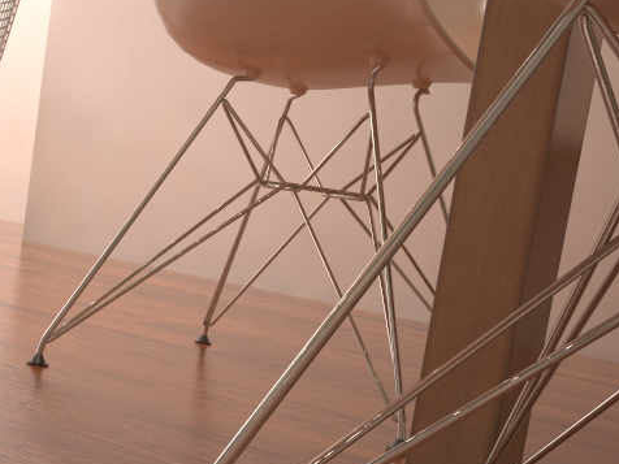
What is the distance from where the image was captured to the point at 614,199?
2.68m

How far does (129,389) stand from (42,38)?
3520 millimetres

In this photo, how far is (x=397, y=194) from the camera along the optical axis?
2966 mm

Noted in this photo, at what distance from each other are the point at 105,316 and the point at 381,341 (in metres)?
0.60

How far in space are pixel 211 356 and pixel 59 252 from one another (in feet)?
5.66

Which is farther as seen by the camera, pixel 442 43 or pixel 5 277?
pixel 5 277

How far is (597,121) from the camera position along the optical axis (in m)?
2.72

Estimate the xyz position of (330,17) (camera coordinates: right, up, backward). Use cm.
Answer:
(2, 24, -135)

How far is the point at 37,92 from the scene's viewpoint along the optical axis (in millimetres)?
4639

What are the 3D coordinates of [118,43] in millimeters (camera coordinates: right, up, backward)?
(-572, 563, -3481)

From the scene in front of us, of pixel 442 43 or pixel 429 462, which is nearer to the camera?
pixel 429 462

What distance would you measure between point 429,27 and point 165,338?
79cm

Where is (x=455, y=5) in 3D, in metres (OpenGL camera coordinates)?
(0.21, 0.33, -1.76)

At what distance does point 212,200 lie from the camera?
3.27 meters

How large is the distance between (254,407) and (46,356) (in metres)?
0.31

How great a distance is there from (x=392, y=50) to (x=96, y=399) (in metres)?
0.54

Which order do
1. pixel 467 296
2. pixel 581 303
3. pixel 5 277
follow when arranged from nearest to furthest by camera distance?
pixel 467 296, pixel 5 277, pixel 581 303

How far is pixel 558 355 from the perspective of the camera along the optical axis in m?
0.57

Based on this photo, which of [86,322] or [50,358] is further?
[86,322]

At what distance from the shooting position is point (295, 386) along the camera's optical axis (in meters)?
1.59

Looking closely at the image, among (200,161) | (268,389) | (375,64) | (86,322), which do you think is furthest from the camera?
(200,161)

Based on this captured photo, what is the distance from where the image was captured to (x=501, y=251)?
0.97 m

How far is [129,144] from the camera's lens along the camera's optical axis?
344 cm
